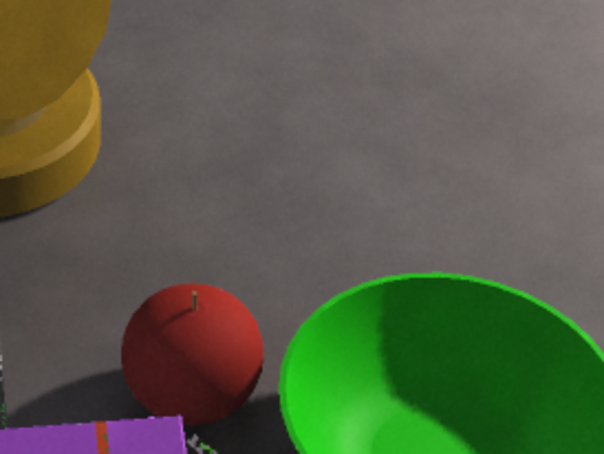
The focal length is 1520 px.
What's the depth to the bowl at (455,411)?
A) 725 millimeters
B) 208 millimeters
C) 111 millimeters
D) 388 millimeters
A
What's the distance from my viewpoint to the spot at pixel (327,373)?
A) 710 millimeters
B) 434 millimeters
A
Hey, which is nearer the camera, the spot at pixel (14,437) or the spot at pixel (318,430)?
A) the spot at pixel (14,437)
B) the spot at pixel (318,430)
A
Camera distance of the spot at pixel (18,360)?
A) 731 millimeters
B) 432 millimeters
A
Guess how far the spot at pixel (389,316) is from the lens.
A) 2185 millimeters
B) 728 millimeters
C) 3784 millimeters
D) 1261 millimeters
B
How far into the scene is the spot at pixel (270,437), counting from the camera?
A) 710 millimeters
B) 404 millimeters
A
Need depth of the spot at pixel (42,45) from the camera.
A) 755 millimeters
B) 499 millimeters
A
